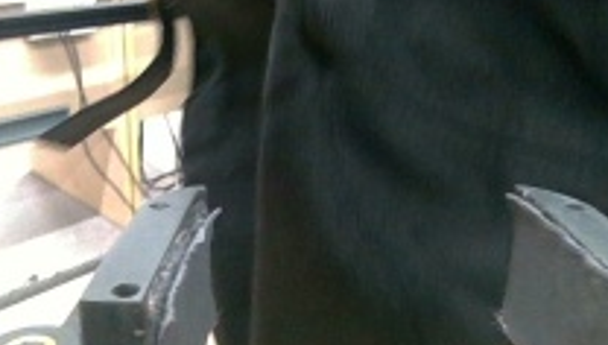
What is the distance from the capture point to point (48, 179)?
2036mm

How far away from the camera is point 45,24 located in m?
1.218

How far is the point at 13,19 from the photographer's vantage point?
117.5cm

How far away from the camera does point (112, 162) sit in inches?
69.57
